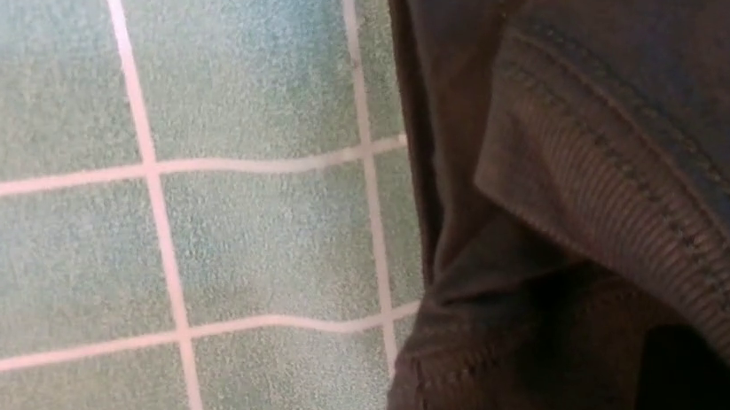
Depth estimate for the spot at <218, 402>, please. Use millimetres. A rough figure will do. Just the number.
186

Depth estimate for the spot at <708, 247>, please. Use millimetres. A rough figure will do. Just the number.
96

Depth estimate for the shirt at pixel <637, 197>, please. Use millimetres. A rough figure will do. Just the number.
102

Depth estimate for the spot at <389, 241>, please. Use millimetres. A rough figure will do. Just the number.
178

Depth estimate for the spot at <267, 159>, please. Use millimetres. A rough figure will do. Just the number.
168

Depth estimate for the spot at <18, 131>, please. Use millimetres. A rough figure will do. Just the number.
160

